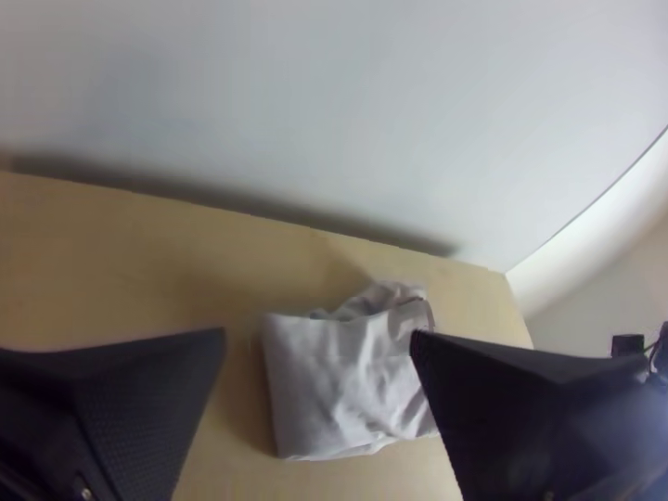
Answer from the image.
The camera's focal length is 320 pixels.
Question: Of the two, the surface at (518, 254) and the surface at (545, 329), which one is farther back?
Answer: surface at (545, 329)

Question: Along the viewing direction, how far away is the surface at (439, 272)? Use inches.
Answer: 26.7

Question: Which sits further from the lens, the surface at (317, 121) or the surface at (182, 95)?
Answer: surface at (317, 121)

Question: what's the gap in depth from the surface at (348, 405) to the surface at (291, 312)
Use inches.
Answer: 4.3

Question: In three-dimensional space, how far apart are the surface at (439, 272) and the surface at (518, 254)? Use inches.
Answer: 22.6

